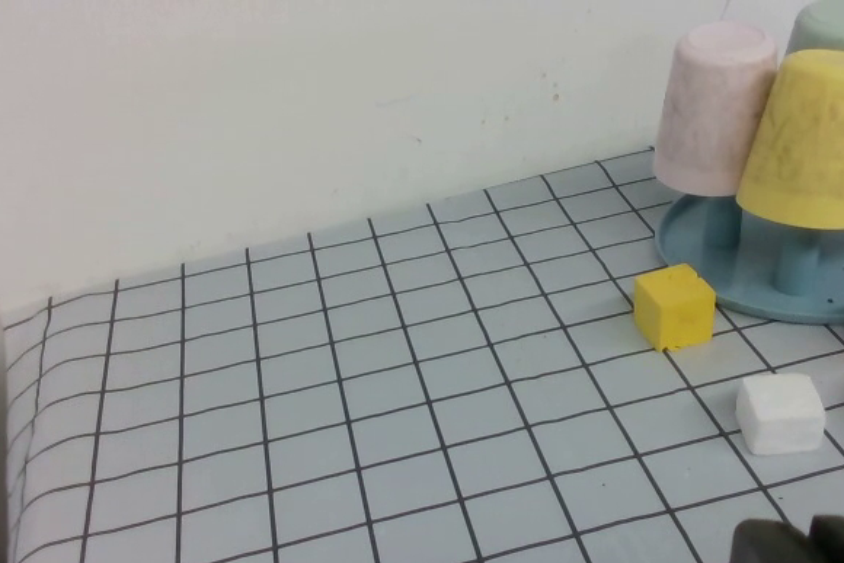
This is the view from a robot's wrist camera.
- Width across the yellow block @ <675, 304>, please. Answer in cm. Format: JSON
- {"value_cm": 5.1}
- Let me know the depth of the yellow block @ <675, 304>. Answer in cm. Format: JSON
- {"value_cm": 52.0}
